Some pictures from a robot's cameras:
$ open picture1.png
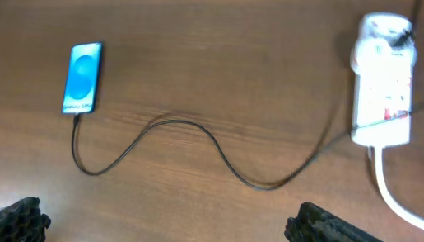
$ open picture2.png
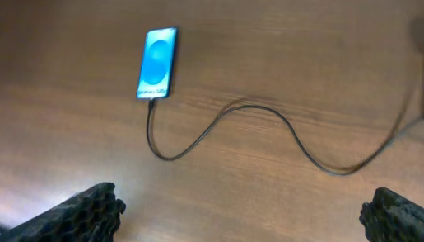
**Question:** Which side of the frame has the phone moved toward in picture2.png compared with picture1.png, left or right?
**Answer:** Right

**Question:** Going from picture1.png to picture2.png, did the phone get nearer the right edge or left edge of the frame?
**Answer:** Right edge

